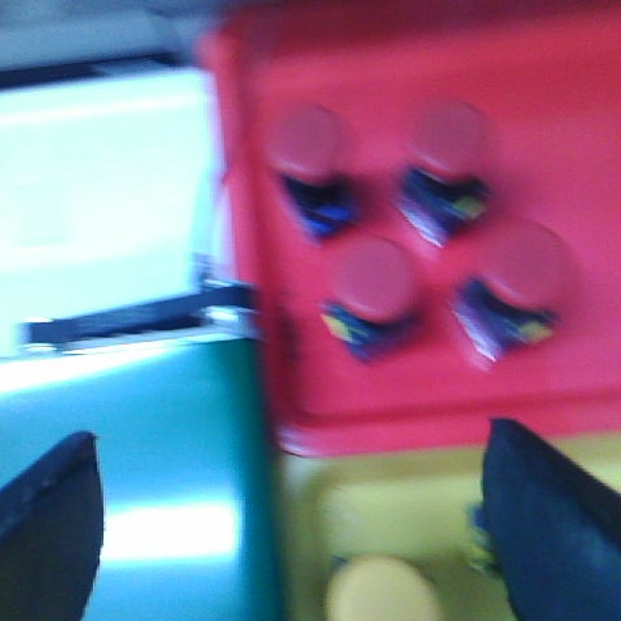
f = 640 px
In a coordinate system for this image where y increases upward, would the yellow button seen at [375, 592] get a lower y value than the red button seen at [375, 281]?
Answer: yes
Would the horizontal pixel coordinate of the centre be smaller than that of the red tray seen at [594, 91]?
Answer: yes
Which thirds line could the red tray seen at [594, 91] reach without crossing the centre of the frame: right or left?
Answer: right
